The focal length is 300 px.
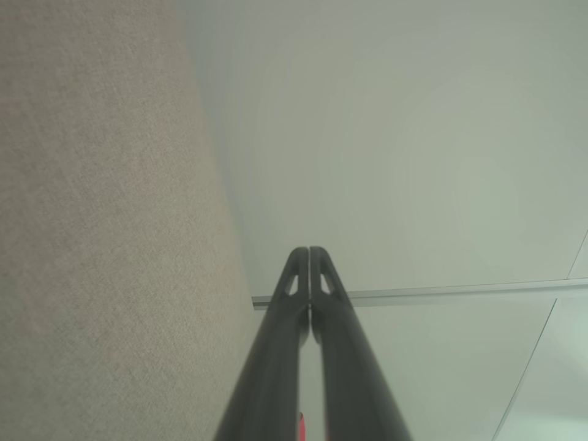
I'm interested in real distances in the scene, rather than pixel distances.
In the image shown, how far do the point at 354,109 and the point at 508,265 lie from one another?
0.637 metres

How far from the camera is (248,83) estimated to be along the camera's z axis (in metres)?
0.664

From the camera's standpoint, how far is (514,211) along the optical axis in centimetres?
75.3

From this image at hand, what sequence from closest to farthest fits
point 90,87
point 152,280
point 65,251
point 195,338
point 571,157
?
point 65,251
point 90,87
point 152,280
point 195,338
point 571,157

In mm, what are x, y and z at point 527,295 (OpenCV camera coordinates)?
(724, 233, 867)

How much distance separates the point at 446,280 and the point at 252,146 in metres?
0.667

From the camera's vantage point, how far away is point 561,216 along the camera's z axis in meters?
0.750

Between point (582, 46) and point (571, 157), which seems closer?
point (582, 46)

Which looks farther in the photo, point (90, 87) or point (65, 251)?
point (90, 87)

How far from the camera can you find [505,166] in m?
0.703

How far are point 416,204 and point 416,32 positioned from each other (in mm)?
383

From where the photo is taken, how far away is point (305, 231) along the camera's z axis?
2.670 feet

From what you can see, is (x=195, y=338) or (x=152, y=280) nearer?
(x=152, y=280)

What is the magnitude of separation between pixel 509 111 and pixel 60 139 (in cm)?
80.3

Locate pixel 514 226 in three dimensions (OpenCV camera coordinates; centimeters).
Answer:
(60.0, 1.5, 77.2)

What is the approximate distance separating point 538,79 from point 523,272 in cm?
53.1

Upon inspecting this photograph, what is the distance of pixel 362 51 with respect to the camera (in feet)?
2.042

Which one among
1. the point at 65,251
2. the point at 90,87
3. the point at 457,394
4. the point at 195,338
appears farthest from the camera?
the point at 457,394

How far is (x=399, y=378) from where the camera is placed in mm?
1047

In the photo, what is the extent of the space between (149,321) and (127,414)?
2.35 inches

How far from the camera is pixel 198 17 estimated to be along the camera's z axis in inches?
24.34

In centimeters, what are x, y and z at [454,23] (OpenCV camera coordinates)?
(32.0, -39.5, 58.7)

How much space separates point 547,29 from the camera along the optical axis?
1.882 ft
